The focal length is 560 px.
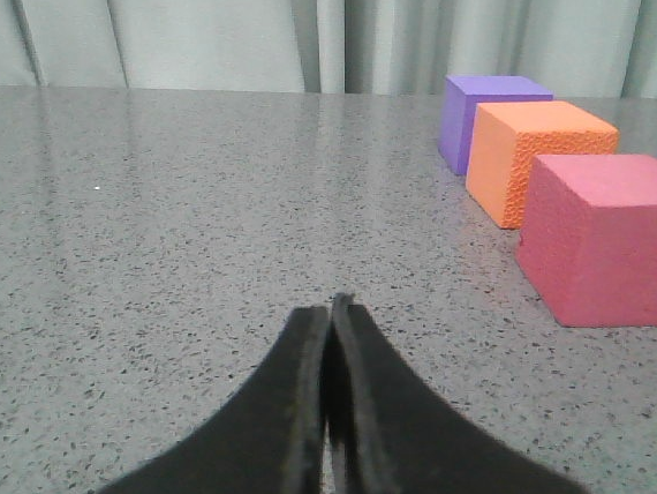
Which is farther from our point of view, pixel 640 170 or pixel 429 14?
pixel 429 14

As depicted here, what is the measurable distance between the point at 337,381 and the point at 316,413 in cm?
2.0

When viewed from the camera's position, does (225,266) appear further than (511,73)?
No

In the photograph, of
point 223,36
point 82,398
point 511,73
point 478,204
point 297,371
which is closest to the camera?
point 297,371

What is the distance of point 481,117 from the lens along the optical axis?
1.157 ft

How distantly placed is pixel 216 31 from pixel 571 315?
48.4 centimetres

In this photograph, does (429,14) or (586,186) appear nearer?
(586,186)

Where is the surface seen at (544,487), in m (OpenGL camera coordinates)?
(0.023, -0.025, -0.062)

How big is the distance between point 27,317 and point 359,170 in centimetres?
24.2

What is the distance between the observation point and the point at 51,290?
26.9 cm

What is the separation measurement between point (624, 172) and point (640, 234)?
0.038 metres

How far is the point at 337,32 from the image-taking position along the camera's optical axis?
599 mm

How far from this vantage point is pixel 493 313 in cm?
25.9

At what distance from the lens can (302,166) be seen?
0.417 metres

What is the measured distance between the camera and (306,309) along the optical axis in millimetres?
116

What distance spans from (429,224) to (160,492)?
11.44 inches

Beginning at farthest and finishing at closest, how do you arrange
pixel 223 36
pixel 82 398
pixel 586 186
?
pixel 223 36, pixel 586 186, pixel 82 398

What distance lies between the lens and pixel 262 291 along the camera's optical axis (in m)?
0.271

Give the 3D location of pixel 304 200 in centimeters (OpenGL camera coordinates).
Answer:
(-1.5, 3.0, -36.5)

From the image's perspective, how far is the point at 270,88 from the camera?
0.619 metres

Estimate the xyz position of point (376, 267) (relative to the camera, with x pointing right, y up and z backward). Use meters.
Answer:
(0.025, -0.010, -0.292)

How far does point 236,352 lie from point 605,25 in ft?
1.832

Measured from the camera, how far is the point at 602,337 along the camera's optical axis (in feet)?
0.804
